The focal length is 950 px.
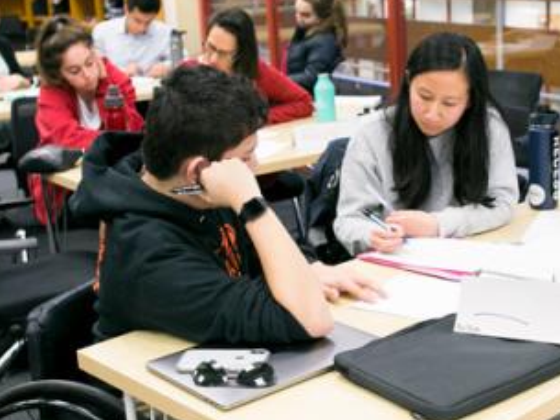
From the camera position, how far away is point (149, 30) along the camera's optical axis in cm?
572

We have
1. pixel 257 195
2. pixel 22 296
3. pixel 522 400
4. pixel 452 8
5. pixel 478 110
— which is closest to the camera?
pixel 522 400

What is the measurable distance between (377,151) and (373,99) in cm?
205

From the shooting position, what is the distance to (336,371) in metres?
1.49

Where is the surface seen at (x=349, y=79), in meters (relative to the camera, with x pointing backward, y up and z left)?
(-5.82, 0.80, -0.43)

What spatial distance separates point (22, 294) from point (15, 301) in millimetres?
52

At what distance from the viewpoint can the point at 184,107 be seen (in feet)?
5.55

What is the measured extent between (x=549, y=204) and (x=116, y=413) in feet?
4.01

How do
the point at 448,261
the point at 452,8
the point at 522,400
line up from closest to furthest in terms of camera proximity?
the point at 522,400 → the point at 448,261 → the point at 452,8

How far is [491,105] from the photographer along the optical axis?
2375 millimetres

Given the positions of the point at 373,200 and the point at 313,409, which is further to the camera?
the point at 373,200

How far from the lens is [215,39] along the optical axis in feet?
12.4

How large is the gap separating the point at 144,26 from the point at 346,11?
1.22 m

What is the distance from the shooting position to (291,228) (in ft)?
10.7

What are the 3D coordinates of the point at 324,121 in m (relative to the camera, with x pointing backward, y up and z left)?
(-3.80, 0.35, -0.18)

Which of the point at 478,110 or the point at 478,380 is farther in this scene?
the point at 478,110

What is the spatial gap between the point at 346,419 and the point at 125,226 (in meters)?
0.57

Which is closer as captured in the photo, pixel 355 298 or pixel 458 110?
pixel 355 298

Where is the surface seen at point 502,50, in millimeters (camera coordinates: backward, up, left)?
(-4835, 823, -1146)

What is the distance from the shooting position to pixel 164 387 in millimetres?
1508

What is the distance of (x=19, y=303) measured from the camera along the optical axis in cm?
275

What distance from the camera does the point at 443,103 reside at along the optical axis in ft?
7.28

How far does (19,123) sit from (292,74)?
4.87 feet
